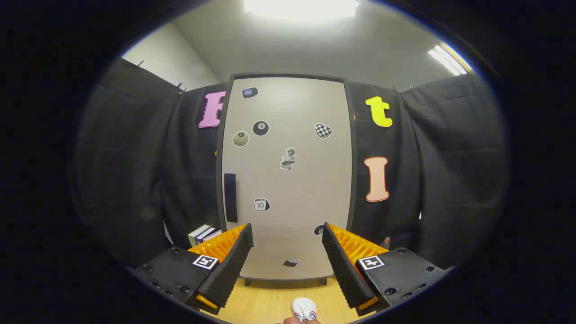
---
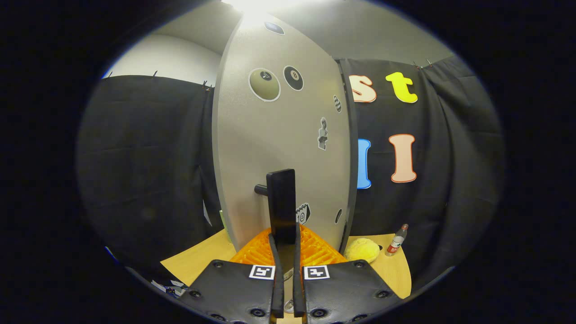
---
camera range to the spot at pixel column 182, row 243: 26.6in
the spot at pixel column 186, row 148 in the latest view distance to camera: 30.5in
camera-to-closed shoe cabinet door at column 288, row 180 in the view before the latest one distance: 15.1in
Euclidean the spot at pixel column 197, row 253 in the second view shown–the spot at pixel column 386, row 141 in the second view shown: 47.7in
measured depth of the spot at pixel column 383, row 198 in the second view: 26.0in
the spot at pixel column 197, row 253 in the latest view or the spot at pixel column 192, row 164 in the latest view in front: the spot at pixel column 197, row 253 in the latest view
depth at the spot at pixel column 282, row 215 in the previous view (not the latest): 15.0in
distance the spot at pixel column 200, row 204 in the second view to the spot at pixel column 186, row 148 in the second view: 17.6in
